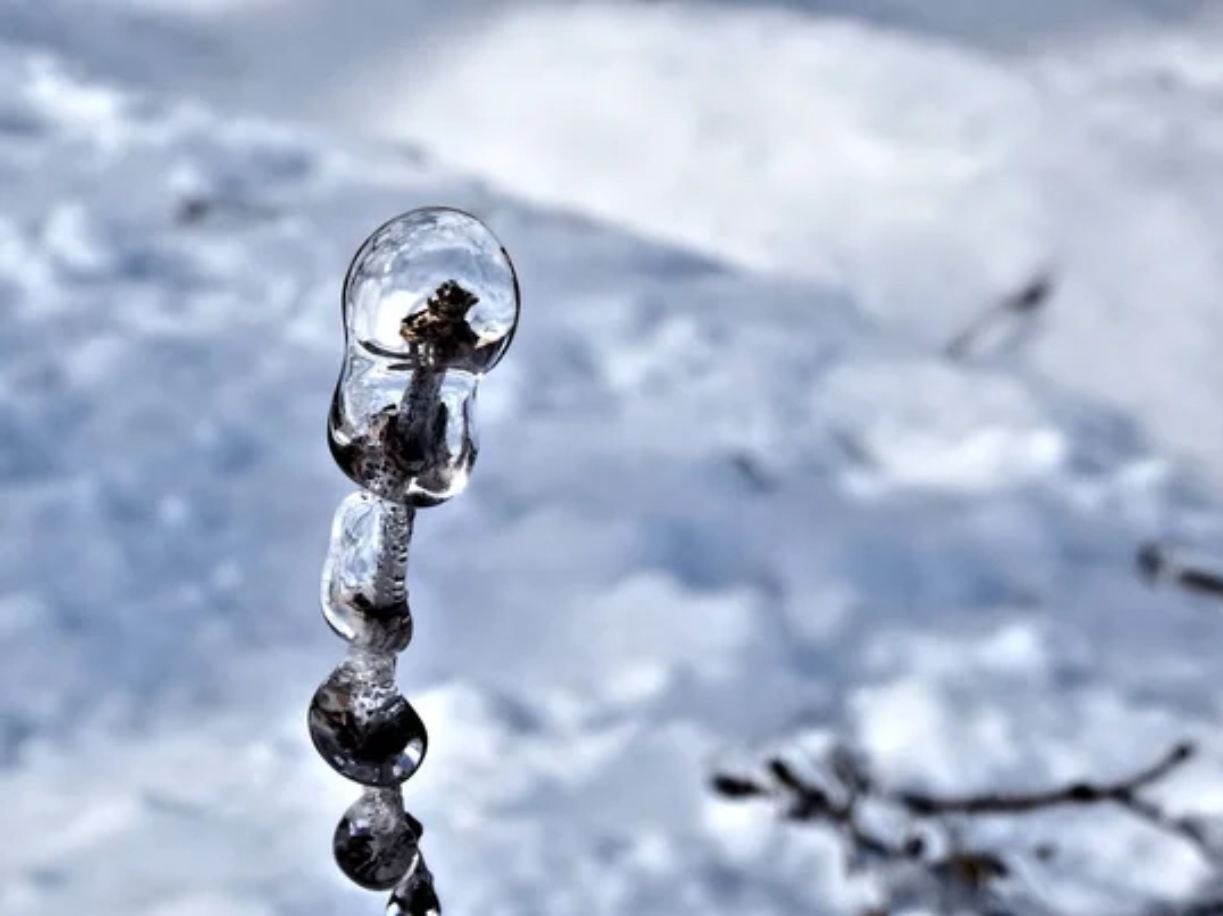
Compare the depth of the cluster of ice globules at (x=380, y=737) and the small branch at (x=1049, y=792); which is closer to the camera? the cluster of ice globules
